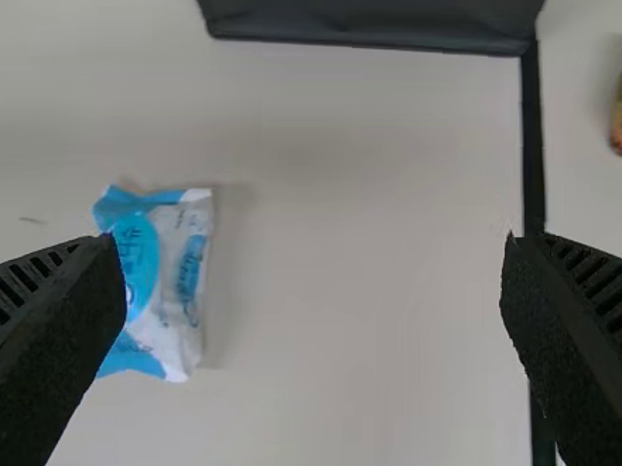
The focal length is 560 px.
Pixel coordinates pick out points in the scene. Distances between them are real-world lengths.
1. dist pixel (202, 232) to pixel (584, 167)? Reply in plain English.
That's roughly 31.6 centimeters.
2. distance camera pixel (461, 198)
Reply in plain English.
That's 44.7 centimeters.
3. Need depth of pixel (584, 167) from the camera. Reply in plain English.
Approximately 44.5 centimeters.
4. If I'm looking through this camera, how far away is pixel (19, 393)? Reply in plain English.
Close to 8.0 centimeters.
5. In this photo, does pixel (115, 432) lie less than 90 centimeters from the point the shot was taken from? (yes/no)
yes
6. What is the distance between pixel (94, 453) and pixel (461, 198), measured point to point? Reply in plain English.
About 33.6 centimeters, straight-line.
